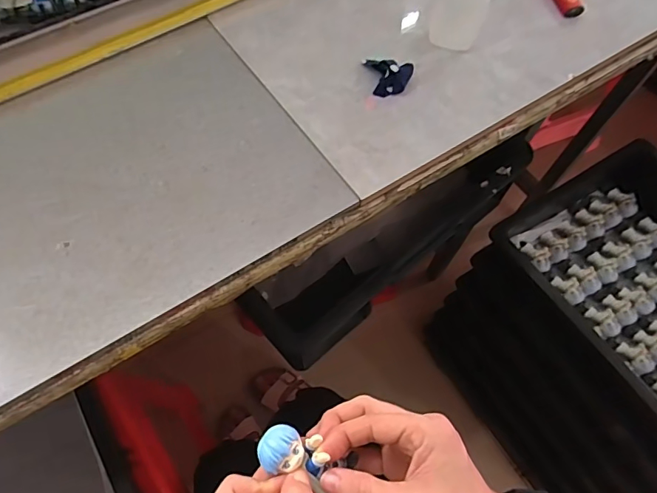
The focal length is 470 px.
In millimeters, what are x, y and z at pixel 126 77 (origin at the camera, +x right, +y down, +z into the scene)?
(-184, -151, 433)

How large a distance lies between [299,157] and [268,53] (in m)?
0.123

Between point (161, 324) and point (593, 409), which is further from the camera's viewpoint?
point (593, 409)

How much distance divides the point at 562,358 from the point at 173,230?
0.578 m

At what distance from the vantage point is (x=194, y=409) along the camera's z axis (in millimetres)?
970

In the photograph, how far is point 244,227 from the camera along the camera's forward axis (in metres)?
0.364

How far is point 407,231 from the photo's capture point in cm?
65.4

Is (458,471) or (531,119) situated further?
(531,119)

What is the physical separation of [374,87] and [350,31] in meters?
0.076

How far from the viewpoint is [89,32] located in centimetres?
42.9

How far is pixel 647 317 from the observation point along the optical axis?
719 millimetres

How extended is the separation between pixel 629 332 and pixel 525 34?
0.465 metres

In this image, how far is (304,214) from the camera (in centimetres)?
37.1

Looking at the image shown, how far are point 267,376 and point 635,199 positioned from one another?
29.43 inches

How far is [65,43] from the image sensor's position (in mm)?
424

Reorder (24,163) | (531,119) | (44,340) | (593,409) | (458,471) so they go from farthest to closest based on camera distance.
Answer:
(593,409), (531,119), (24,163), (44,340), (458,471)

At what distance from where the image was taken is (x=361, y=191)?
15.15 inches

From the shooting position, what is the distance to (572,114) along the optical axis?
1.143 m

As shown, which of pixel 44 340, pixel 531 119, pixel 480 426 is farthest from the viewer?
pixel 480 426

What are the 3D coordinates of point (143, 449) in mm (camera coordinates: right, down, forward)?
(-228, 250, 543)

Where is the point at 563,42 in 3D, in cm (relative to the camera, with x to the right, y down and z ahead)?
(21.6, -18.6, 47.9)

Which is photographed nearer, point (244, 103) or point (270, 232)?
point (270, 232)
